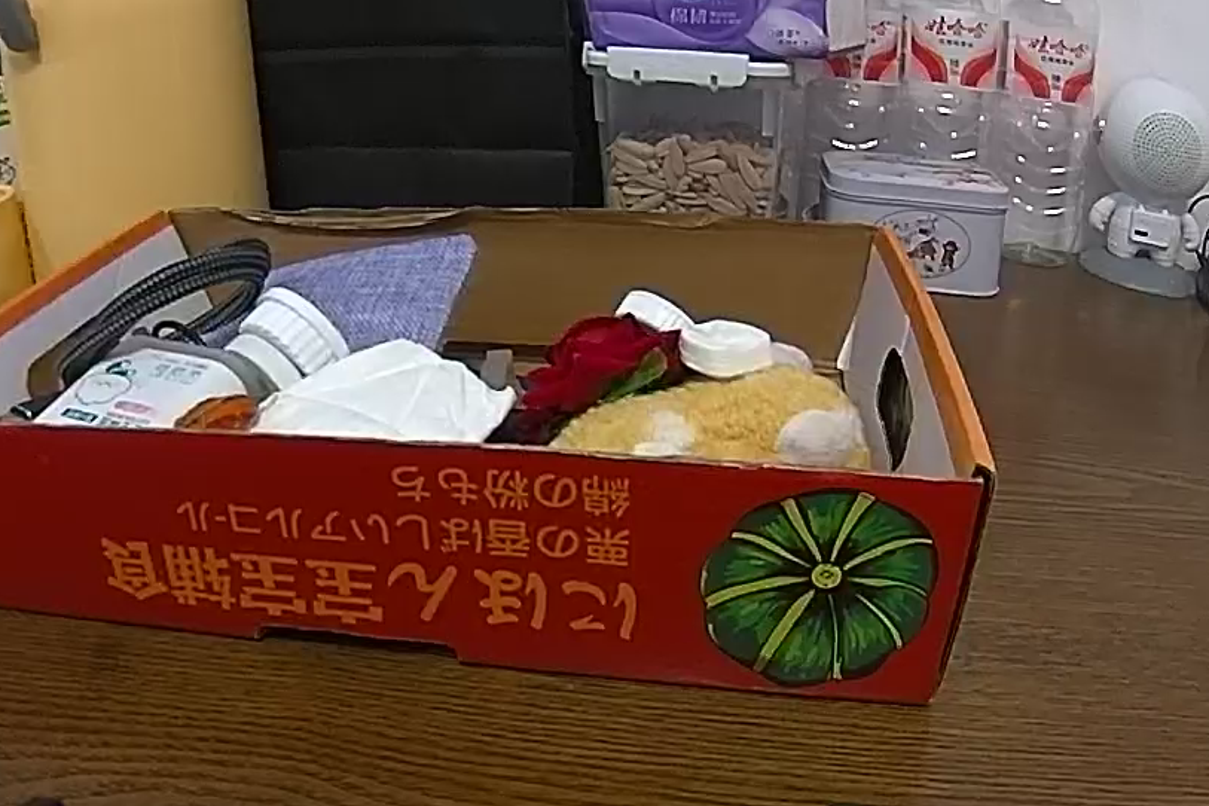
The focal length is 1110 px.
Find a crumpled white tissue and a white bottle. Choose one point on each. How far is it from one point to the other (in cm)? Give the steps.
Crumpled white tissue: pixel (391, 396), depth ≈ 34.5 cm
White bottle: pixel (295, 336), depth ≈ 35.8 cm
Difference across the image ≈ 4.0 cm
Depth difference = 35.8 - 34.5 = 1.3 cm
Total distance = sqrt(difference across the image^2 + depth difference^2) = sqrt(4.0^2 + 1.3^2) = 4.2 cm
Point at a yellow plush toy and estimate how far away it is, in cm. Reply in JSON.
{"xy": [742, 417], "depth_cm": 31.2}
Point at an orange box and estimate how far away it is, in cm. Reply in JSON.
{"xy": [429, 570], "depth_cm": 29.0}
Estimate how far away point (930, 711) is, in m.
0.279
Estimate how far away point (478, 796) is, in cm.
26.4
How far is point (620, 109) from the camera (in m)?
0.573
